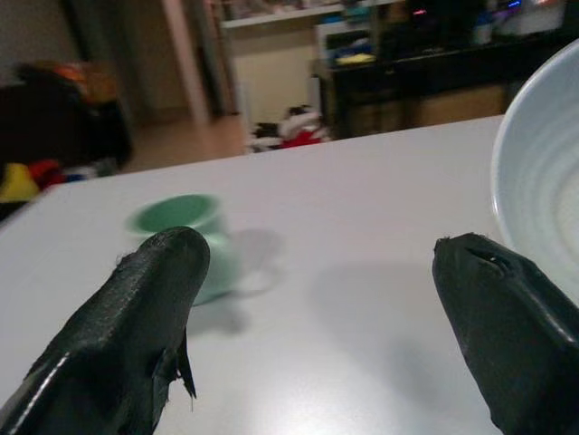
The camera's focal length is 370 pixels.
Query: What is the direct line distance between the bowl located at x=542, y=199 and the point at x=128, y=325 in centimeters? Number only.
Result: 19.4
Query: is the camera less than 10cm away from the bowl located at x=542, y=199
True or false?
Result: False.
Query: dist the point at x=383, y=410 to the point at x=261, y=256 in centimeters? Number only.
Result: 19.6
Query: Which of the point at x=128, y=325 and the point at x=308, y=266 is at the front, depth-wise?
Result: point at x=128, y=325
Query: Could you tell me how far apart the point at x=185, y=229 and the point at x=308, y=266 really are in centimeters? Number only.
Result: 26.9
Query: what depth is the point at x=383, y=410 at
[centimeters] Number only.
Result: 22.2
